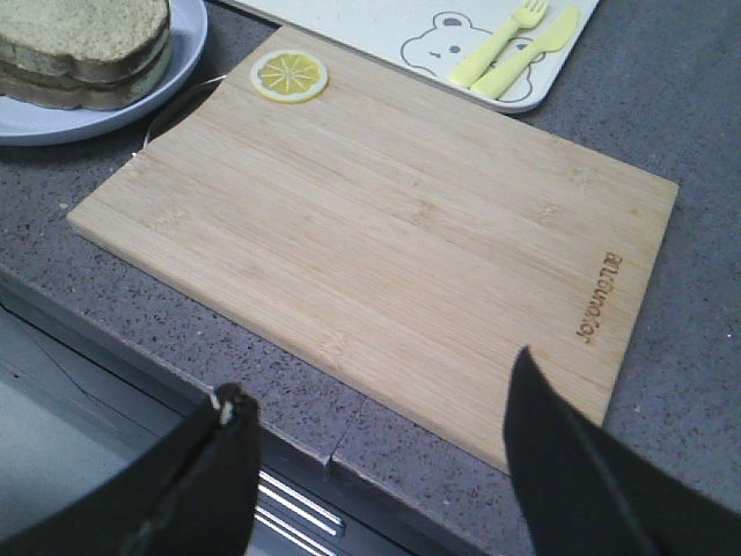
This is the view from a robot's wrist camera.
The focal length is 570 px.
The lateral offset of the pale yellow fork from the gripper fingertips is 3.1in right.
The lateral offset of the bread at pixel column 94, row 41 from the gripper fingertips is 7.5in left.
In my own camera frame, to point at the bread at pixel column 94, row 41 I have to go up.
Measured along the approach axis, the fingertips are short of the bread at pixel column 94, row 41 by 12.6in.
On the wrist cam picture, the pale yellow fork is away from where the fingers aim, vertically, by 2.1in up.
